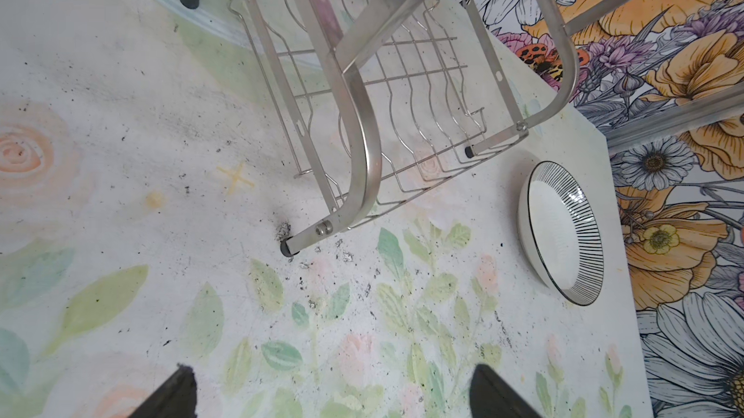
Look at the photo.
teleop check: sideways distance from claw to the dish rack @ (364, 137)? right by 1.3 centimetres
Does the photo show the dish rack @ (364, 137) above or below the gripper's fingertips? above
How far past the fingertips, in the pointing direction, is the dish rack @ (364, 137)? 8.8 centimetres
